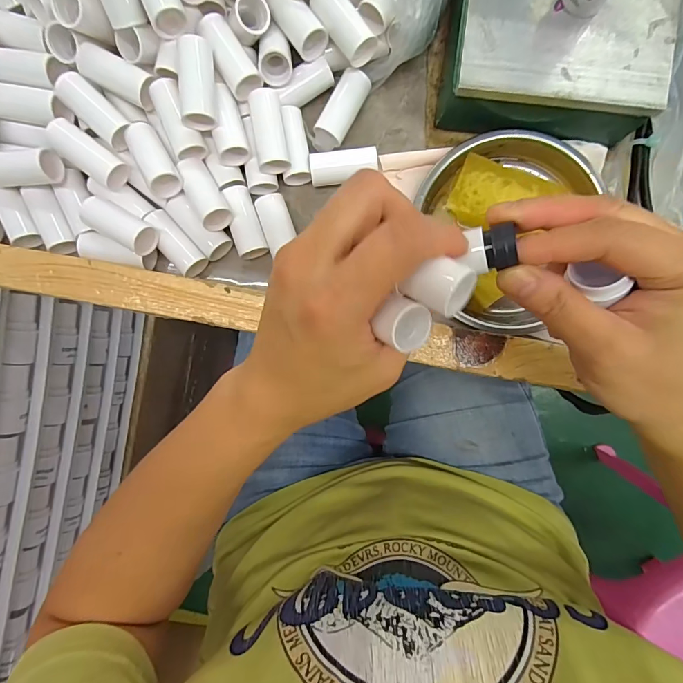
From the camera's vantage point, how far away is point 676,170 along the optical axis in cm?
23.9

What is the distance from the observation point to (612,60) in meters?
0.23

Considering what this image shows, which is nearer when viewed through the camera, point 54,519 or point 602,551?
point 54,519

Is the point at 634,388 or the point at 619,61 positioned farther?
the point at 619,61

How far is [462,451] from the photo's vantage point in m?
0.38

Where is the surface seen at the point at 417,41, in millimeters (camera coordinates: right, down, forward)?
(48, -190, 250)

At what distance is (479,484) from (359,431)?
0.475ft

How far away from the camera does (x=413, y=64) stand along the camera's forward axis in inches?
11.00

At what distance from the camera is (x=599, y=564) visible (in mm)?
557

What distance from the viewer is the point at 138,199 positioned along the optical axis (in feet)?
0.90

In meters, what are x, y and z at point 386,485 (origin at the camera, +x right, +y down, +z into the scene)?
(0.039, 0.125, 0.342)

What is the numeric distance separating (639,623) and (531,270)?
2.013 ft

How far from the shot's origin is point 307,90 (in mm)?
265

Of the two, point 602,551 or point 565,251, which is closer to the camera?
point 565,251

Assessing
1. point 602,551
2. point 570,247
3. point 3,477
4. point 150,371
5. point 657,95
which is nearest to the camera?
point 570,247

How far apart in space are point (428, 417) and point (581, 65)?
299 millimetres

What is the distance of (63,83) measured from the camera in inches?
9.70

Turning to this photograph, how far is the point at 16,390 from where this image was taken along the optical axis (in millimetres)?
320

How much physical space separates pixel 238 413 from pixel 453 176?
0.21 m

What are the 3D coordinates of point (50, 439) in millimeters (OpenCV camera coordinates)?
(-272, 92, 370)

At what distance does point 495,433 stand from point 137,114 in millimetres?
392

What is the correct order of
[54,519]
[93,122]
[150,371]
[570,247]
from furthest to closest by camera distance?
[150,371] → [54,519] → [93,122] → [570,247]

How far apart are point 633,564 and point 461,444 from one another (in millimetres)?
377
